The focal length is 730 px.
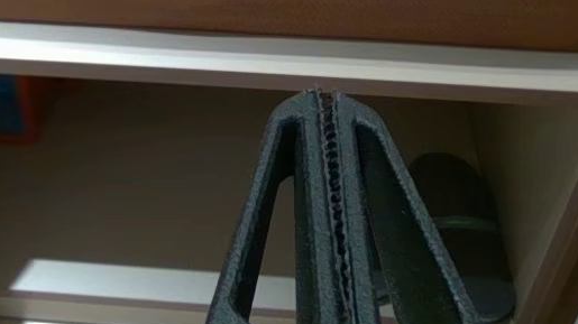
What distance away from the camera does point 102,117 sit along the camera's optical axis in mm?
1107

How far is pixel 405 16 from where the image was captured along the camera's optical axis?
654mm

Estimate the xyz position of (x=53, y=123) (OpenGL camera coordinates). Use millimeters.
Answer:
(-362, 57, -1092)

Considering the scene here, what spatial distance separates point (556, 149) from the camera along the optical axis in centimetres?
75.1

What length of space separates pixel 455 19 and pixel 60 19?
0.36m

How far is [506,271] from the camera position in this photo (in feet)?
2.93

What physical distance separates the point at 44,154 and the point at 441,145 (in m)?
0.59

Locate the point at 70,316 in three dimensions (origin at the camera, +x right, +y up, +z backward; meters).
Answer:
(-0.281, -0.199, -0.915)

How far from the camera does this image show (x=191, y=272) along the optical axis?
0.93 m

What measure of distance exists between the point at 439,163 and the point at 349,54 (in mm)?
402

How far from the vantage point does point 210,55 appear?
653mm

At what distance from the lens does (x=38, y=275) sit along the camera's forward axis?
0.90 meters

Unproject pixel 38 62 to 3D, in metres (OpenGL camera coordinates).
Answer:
(-0.226, 0.090, -0.642)

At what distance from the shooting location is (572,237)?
0.76m

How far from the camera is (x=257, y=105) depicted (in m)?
1.15

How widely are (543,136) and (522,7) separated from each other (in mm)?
196

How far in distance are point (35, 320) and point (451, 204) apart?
56.1cm
